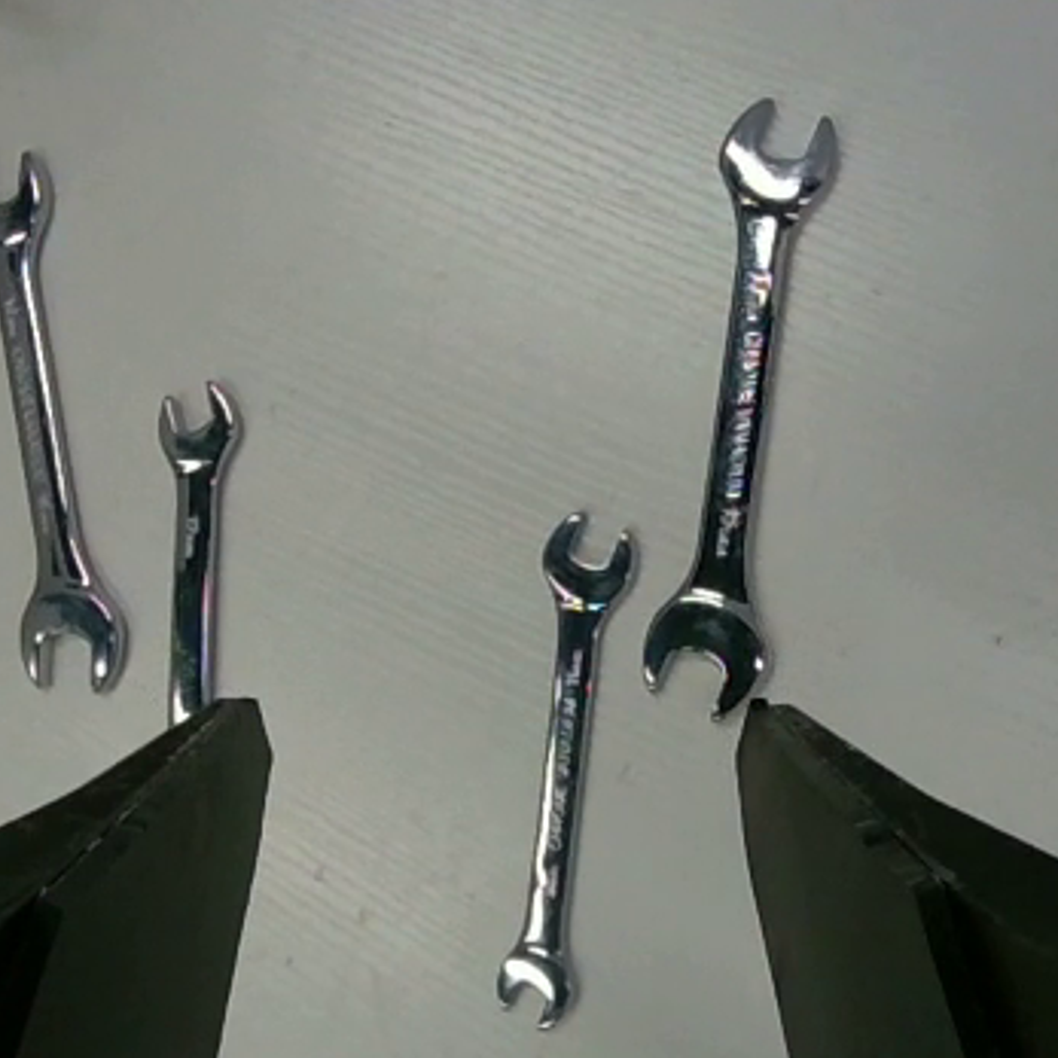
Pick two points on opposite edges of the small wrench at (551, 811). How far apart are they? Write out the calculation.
Physical size ≈ 11.3 cm
Opposite edges: (525, 989), (588, 564)
Size in pixels = √((588 - 525)² + (989 - 564)²) = 430 px
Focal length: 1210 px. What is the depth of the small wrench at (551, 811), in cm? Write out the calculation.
Depth = focal length × physical size / size in pixels = 1210 × 11.3 / 430 = 31.8 cm
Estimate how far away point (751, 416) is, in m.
0.30
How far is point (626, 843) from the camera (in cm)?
31.2
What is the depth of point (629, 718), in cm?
31.2
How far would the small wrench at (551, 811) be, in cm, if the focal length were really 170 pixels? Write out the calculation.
Depth = focal length × physical size / size in pixels = 170 × 11.3 / 430 = 4.5 cm
